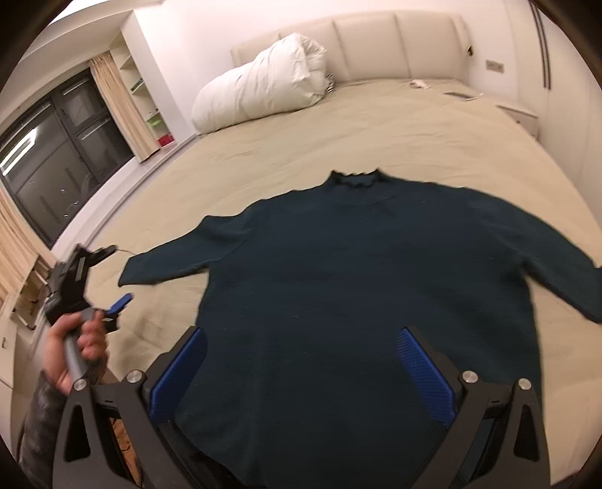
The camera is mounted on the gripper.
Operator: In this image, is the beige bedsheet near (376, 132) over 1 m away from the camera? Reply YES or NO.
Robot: NO
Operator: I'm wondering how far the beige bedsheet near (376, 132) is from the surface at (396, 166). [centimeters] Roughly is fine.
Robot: 23
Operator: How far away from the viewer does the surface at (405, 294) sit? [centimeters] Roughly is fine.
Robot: 24
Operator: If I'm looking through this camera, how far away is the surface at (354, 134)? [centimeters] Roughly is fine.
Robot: 63
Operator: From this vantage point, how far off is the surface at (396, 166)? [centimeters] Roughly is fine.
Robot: 44
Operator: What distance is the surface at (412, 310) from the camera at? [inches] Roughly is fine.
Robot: 9
